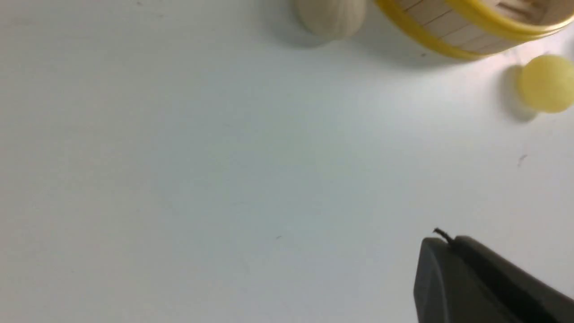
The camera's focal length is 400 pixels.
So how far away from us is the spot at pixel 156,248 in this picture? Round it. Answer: about 24 centimeters
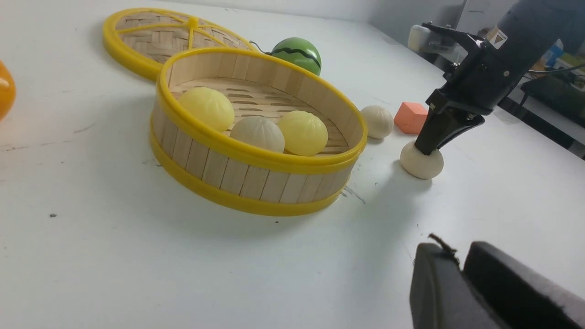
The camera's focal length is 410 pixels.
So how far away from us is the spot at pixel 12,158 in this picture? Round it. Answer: about 34 centimeters
